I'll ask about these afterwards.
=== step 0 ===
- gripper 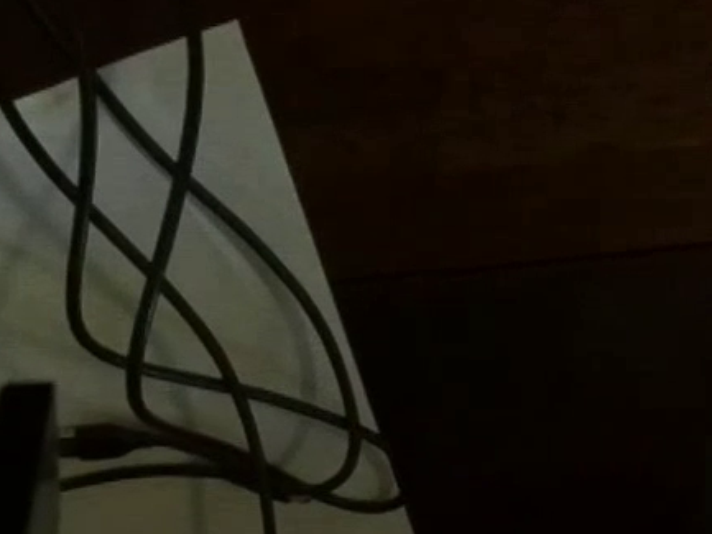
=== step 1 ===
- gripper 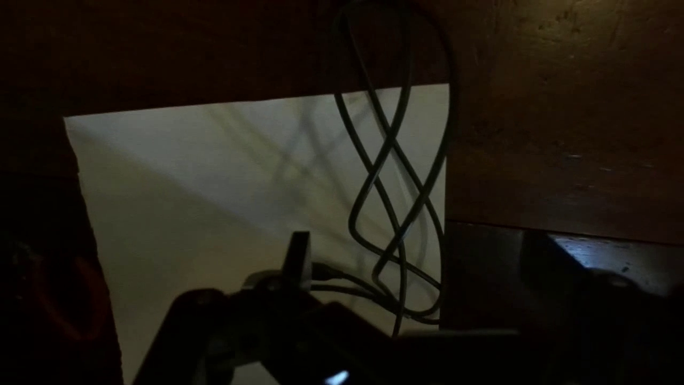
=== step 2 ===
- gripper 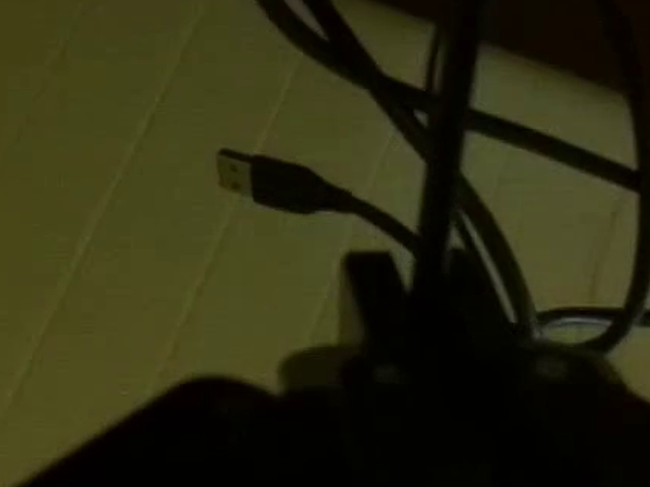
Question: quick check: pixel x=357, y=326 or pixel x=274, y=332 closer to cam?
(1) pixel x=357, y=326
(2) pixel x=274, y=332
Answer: 1

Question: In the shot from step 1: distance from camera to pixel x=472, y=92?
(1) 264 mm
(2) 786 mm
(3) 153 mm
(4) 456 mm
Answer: 1

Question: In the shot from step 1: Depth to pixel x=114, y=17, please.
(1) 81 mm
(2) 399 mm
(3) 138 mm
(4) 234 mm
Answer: 4

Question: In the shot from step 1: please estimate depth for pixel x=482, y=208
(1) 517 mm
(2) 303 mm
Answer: 2

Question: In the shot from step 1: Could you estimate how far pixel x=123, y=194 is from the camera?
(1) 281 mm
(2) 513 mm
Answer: 1

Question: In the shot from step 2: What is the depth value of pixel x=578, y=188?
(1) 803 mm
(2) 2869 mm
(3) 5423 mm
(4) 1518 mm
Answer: 1

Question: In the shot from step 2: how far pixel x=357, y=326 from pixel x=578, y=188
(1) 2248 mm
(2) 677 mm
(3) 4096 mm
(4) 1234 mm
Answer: 2

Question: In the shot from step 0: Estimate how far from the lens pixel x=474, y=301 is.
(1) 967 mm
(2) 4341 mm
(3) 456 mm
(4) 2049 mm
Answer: 3

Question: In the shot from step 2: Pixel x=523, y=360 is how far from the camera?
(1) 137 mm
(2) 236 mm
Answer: 1

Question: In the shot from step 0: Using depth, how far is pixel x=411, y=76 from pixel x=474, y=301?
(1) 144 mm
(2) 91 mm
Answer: 2

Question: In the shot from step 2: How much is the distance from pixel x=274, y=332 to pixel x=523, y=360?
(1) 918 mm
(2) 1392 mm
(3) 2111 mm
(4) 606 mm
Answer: 4

